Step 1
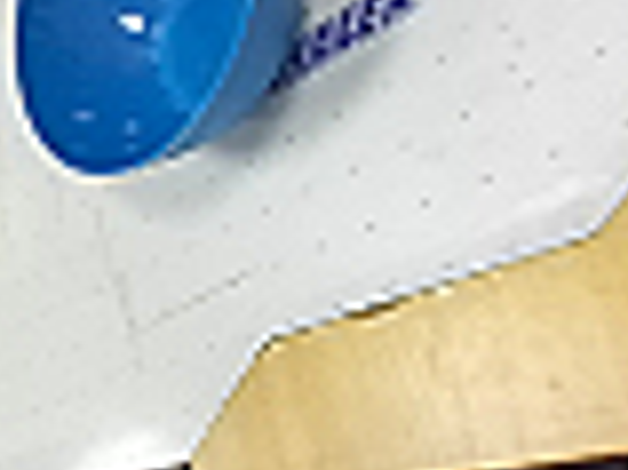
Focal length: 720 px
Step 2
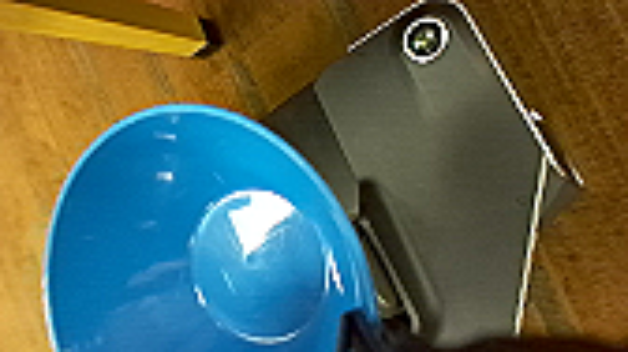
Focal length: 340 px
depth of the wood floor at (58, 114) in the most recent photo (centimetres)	138
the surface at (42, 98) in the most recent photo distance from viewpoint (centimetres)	140
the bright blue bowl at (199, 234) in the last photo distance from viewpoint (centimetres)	20
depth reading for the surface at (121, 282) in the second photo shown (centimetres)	18
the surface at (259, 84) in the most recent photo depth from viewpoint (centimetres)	89
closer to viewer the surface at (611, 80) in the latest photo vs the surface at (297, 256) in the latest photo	surface at (297, 256) in the latest photo
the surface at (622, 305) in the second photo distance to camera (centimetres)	62
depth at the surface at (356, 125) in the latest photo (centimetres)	49
